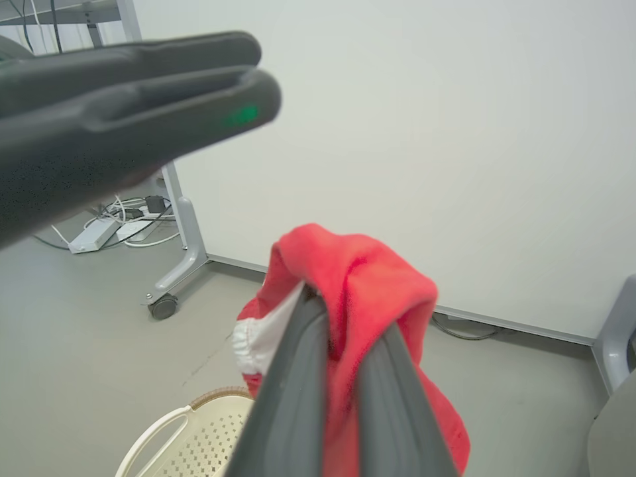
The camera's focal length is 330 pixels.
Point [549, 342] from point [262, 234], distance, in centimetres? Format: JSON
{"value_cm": 68.7}
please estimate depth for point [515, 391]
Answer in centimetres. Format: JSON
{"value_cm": 57.3}
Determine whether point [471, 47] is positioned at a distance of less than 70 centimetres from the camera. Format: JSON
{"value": true}
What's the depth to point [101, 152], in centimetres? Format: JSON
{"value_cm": 7.1}
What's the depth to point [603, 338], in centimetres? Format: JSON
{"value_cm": 54.0}
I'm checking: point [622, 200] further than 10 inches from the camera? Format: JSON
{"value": true}
